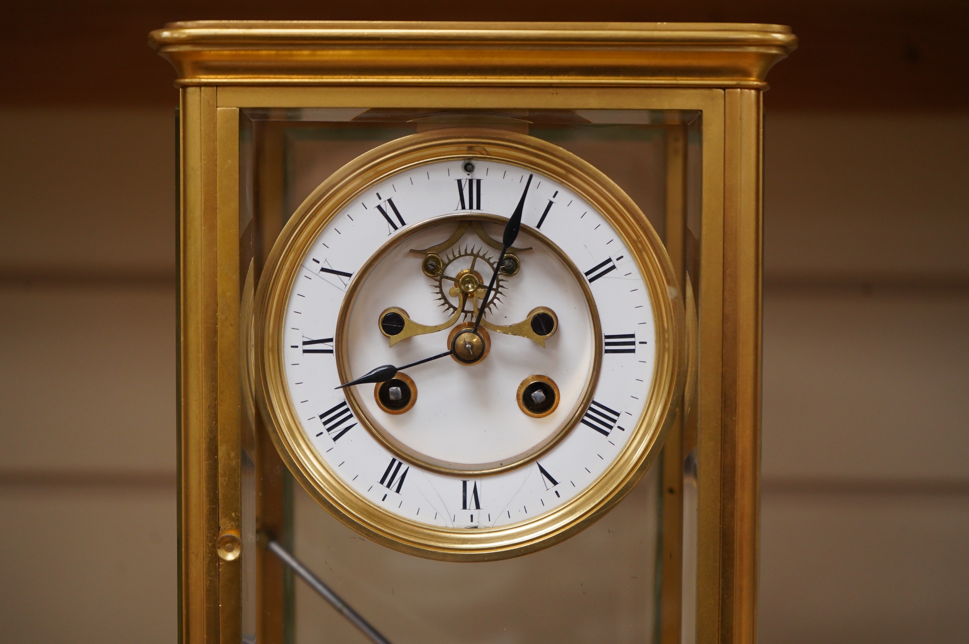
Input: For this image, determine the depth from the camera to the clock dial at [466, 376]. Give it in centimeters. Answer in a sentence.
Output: The distance between the lens and the clock dial at [466, 376] is 26.1 cm.
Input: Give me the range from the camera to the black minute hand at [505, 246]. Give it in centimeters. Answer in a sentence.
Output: The black minute hand at [505, 246] appears at a camera distance of 25.5 cm.
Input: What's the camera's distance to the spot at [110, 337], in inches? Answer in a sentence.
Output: Looking through the camera, the spot at [110, 337] is about 13.8 in away.
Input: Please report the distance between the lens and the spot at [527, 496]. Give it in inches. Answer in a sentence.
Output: The depth of the spot at [527, 496] is 10.2 in.
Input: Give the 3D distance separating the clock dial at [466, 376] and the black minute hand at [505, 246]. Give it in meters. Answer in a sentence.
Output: The clock dial at [466, 376] and the black minute hand at [505, 246] sit about 0.039 m from each other.
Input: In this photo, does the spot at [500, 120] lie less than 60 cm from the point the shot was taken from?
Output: yes
